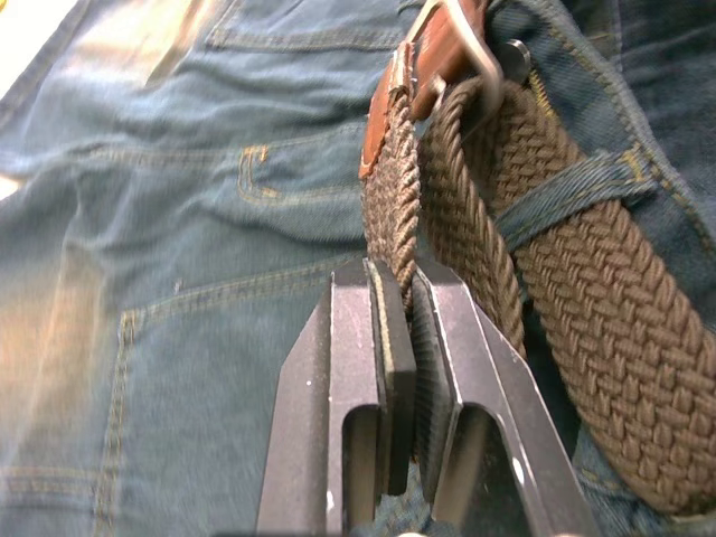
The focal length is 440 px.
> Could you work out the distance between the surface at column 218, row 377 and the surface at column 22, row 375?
141 millimeters.
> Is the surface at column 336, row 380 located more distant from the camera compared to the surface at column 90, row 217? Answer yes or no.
No.
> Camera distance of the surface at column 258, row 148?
237 millimeters.
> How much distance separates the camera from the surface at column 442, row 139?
116 millimeters.
